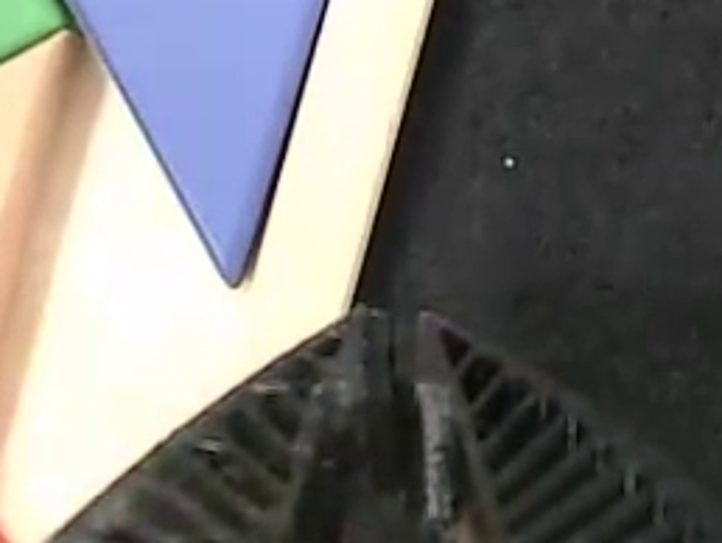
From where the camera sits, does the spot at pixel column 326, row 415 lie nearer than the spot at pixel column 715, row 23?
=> yes
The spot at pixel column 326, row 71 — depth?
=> 5 inches
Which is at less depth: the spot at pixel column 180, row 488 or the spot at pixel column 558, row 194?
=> the spot at pixel column 180, row 488
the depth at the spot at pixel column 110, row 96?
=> 6 inches
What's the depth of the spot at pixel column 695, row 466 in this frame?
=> 6 inches
